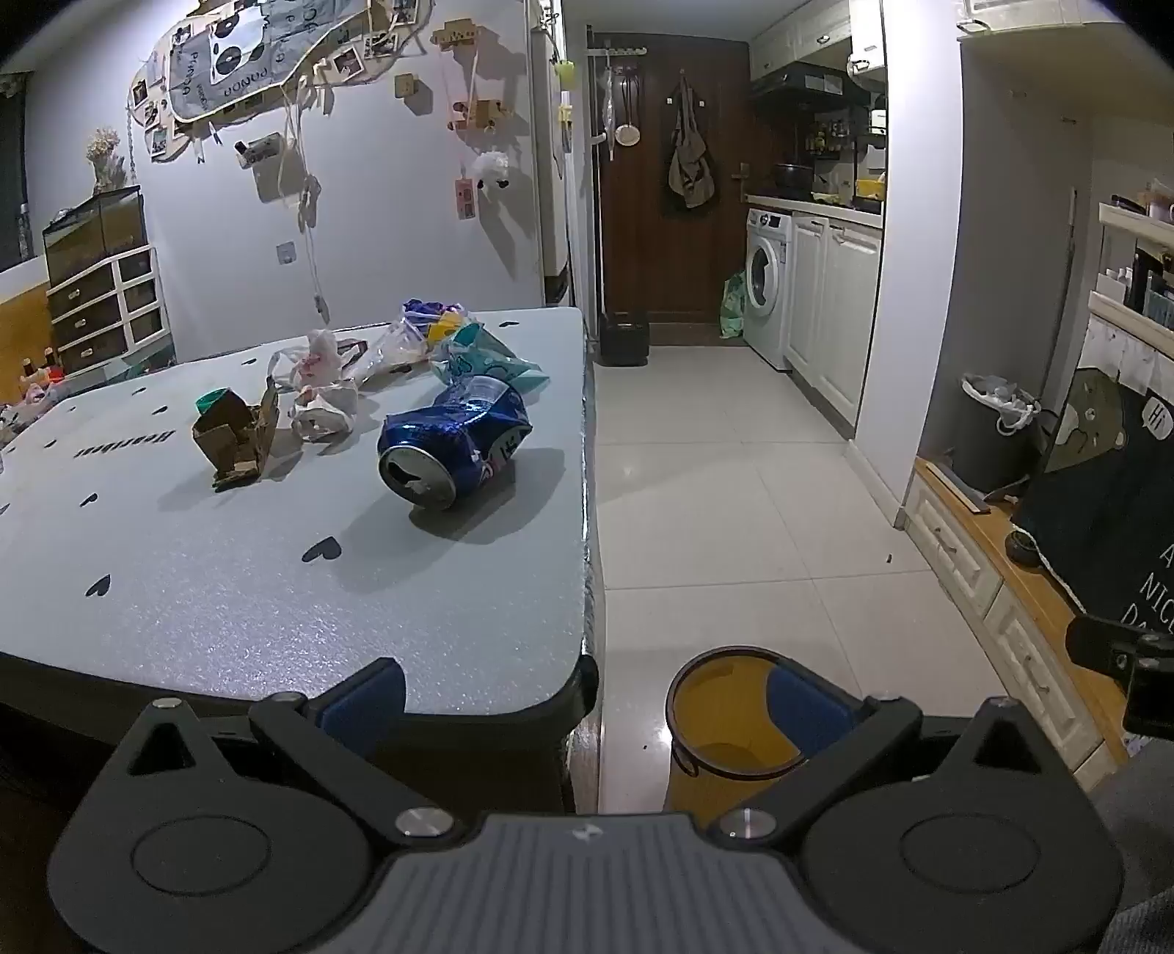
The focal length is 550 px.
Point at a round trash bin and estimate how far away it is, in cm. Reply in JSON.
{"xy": [748, 713], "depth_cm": 92.2}
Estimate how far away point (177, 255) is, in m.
1.080
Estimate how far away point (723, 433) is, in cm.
208.4
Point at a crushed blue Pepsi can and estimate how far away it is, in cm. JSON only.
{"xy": [438, 452], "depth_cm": 30.3}
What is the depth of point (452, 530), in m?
0.317
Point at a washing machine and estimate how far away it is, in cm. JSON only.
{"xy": [768, 230], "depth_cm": 238.5}
